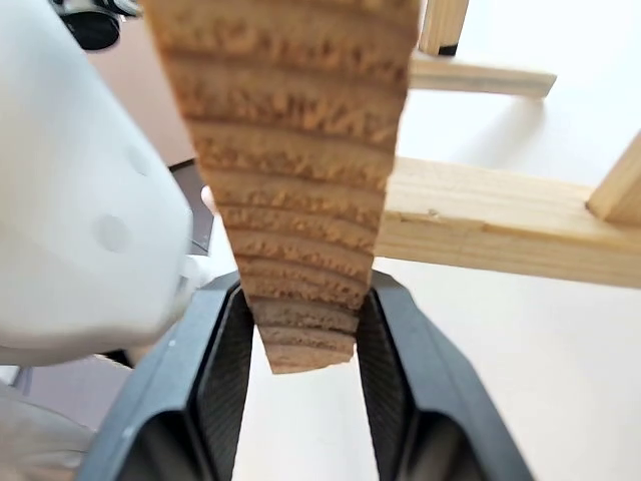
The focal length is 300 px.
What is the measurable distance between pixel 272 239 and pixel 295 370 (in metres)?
0.057

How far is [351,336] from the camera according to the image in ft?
0.294

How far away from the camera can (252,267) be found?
0.070 metres

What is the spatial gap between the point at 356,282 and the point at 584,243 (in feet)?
0.241

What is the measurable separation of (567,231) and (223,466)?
4.35 inches

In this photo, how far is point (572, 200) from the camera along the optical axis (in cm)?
9.8

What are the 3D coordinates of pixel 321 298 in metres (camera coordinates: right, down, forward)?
(0.003, 0.010, 0.077)

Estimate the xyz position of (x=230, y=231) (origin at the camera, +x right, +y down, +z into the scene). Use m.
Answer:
(-0.017, -0.006, 0.065)

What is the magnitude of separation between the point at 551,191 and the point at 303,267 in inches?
3.51

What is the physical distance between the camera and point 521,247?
9.3 cm

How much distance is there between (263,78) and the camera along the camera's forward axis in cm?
4.9

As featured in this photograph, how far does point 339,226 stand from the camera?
2.57 inches

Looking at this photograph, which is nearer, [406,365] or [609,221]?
[406,365]

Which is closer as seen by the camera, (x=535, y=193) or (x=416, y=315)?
(x=416, y=315)

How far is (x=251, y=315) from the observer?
86 millimetres

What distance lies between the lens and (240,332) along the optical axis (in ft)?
0.255

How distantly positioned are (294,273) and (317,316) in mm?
17

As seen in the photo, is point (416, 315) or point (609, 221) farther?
point (609, 221)

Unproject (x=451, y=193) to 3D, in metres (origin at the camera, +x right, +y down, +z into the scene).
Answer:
(0.044, -0.020, 0.095)

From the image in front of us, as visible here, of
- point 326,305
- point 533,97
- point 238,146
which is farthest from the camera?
point 533,97

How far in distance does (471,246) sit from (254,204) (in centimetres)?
6.9

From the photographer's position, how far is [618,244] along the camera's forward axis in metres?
0.091

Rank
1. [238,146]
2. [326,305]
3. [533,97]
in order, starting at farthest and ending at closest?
[533,97] > [326,305] > [238,146]
